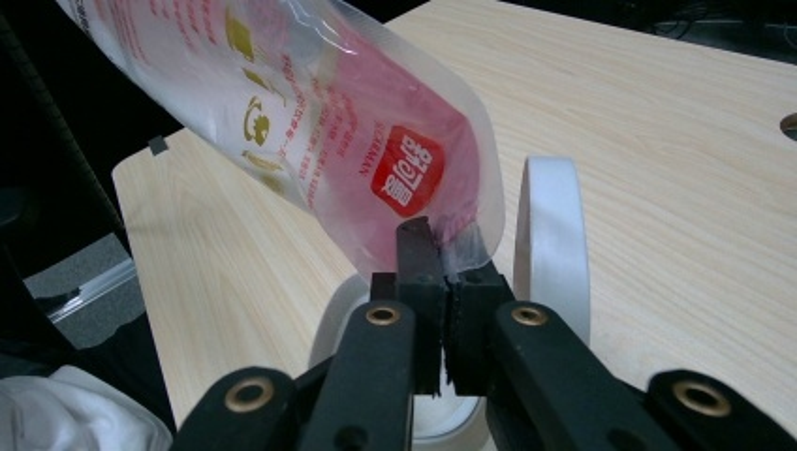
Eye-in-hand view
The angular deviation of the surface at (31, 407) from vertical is 49°.
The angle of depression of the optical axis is 46°.
